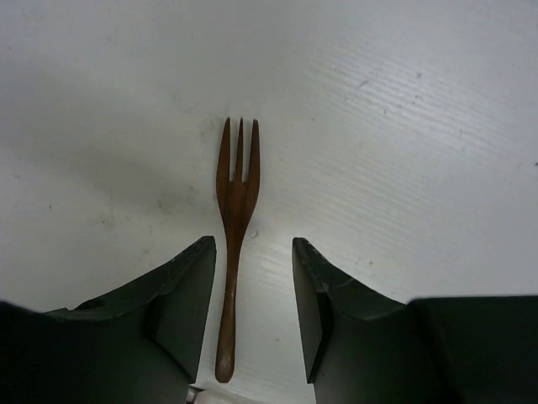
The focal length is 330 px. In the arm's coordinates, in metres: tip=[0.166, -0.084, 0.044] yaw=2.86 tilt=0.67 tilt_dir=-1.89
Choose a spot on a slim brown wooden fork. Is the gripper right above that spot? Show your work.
Slim brown wooden fork: pixel (236, 195)
Going straight down, the gripper lands at: (259, 219)
Gap right in the image ~ -0.012 m
Gap up in the image ~ 0.014 m
Image right, in the arm's axes = (cos(yaw), sin(yaw)) = (cos(2.86), sin(2.86)) = (-0.961, 0.278)
Image up, in the arm's axes = (-sin(yaw), cos(yaw)) = (-0.278, -0.961)
Move = gap right * image right + gap up * image up = -0.012 * (-0.961, 0.278) + 0.014 * (-0.278, -0.961) = (0.008, -0.017) m
Goal = tip + move = (0.166, -0.084) + (0.008, -0.017) = (0.174, -0.101) m
Distance to move = sqrt(0.008**2 + (-0.017)**2) = 0.019 m
Lined up (within 0.02 m)? 0.019 < 0.02, so yes
